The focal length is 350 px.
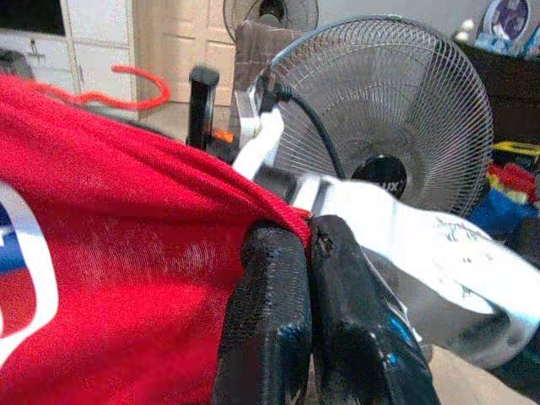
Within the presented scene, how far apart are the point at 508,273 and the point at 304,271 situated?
133 mm

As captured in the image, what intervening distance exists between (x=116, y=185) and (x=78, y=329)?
0.203 ft

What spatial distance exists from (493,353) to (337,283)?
13.9cm

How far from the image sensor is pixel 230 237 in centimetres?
10.5

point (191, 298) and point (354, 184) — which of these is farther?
point (354, 184)

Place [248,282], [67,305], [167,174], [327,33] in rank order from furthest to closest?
[327,33]
[67,305]
[167,174]
[248,282]

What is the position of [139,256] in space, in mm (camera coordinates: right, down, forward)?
(-46, 19, 119)

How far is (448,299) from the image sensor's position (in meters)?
0.14

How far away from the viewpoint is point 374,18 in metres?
0.41

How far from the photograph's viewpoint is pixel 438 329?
15.9 cm

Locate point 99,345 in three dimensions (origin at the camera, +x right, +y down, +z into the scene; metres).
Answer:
(-0.063, 0.051, 0.124)

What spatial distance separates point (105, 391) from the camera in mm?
127

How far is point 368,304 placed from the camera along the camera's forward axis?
2.39 inches

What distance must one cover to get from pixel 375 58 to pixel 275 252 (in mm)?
428

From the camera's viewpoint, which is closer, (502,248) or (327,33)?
(502,248)

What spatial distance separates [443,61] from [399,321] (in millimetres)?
458

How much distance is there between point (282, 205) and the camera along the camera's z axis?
0.276 feet

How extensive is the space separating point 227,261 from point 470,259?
0.12 metres

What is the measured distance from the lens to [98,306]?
12.5 centimetres

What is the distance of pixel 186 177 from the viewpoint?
9.3 cm

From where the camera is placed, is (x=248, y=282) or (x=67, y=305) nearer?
(x=248, y=282)

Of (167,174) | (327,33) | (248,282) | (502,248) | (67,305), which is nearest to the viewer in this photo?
(248,282)

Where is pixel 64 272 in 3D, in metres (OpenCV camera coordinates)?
(-0.077, 0.025, 0.126)
